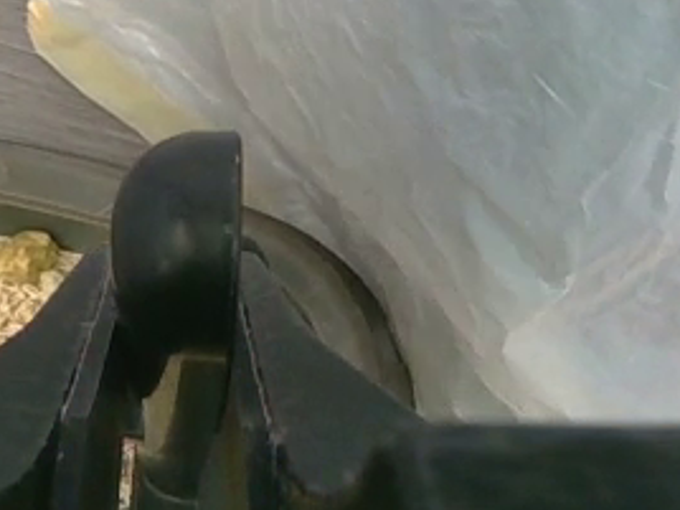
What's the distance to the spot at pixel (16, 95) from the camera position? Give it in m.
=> 0.373
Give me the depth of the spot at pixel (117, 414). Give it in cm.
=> 11.0
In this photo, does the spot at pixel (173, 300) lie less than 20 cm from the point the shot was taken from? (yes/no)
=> Yes
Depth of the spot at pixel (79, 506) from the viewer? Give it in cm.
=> 7.8
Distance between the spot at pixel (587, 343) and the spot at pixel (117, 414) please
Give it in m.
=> 0.113
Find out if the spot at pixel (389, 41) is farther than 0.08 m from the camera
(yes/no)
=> Yes
